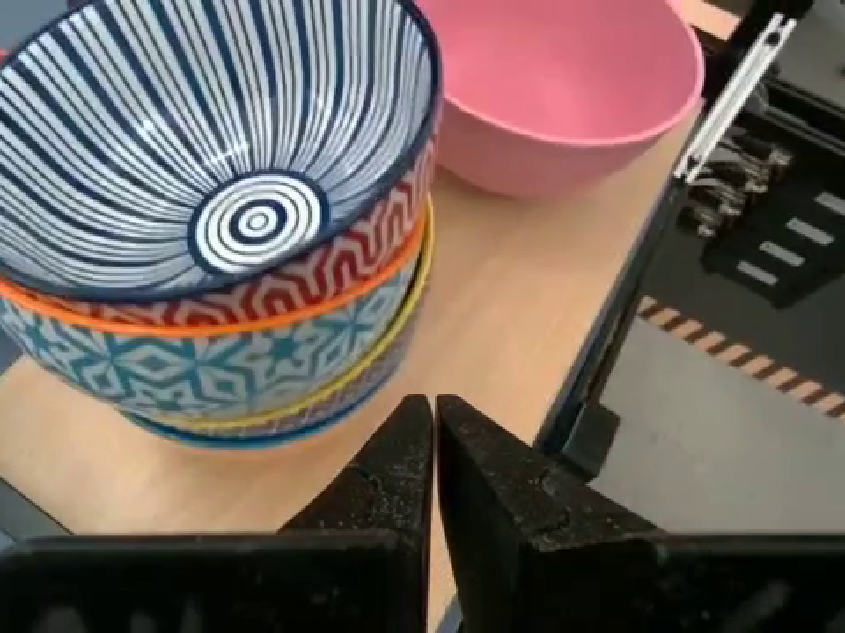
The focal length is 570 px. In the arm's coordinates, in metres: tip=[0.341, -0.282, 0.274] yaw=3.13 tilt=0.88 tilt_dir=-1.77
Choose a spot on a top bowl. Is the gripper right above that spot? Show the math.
Top bowl: pixel (208, 167)
Going straight down, the gripper lands at: (336, 533)
Error right in the picture ≈ -0.060 m
Error up in the picture ≈ 0.111 m
Picture right, in the arm's axes = (cos(yaw), sin(yaw)) = (cos(3.13), sin(3.13)) = (-1.000, 0.012)
Picture up, in the arm's axes = (-sin(yaw), cos(yaw)) = (-0.012, -1.000)
Move = error right * picture right + error up * picture up = -0.060 * (-1.000, 0.012) + 0.111 * (-0.012, -1.000) = (0.059, -0.112) m
Goal = tip + move = (0.341, -0.282) + (0.059, -0.112) = (0.400, -0.394) m
Length of the move = sqrt(0.059^2 + (-0.112)^2) = 0.127 m
Lined up (within 0.02 m)? 0.127 >= 0.02, so no
